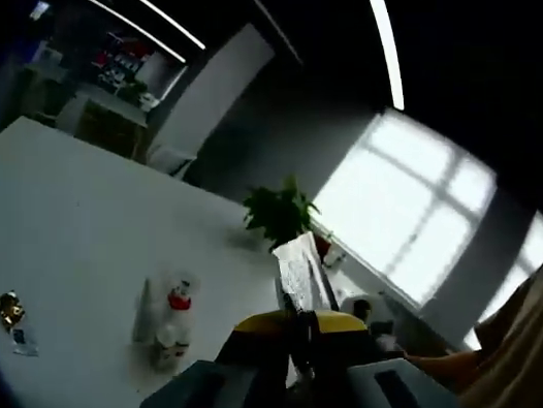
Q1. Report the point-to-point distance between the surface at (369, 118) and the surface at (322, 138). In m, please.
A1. 0.66 m.

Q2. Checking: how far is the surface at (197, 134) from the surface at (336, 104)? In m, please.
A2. 1.88 m.

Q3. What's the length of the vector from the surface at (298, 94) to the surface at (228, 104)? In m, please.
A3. 1.04 m.

